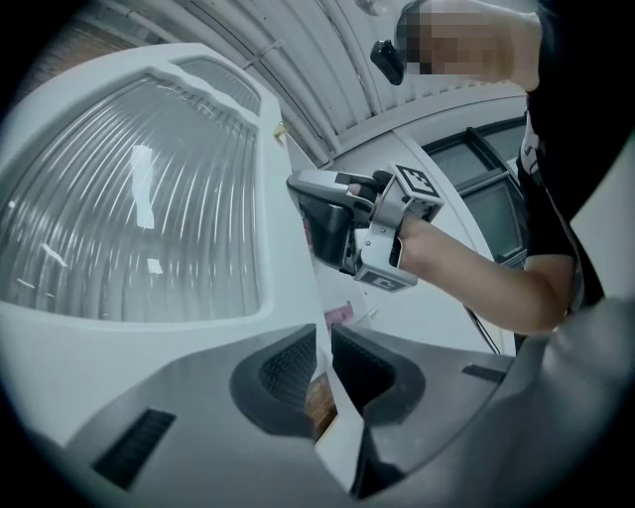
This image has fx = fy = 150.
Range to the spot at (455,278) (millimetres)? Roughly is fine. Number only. 137
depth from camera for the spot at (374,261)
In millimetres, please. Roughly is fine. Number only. 136
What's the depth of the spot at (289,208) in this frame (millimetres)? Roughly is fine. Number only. 167
